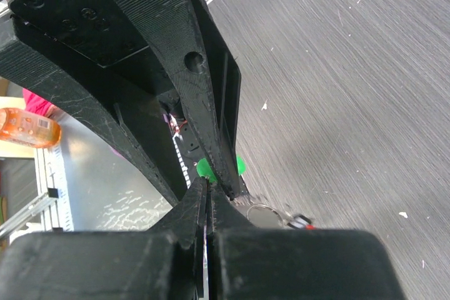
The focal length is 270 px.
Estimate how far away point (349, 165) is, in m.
0.422
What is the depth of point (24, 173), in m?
2.330
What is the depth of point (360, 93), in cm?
43.8
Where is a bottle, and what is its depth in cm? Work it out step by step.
Location: (17, 126)
Endpoints: (12, 142), (20, 109)
Span in pixels = sqrt((20 - 12)^2 + (142 - 109)^2) = 34 px
Real span: about 8.8 cm
Distance from the camera = focal length * real span / span in pixels = 270 * 8.8 / 34 = 69.9 cm
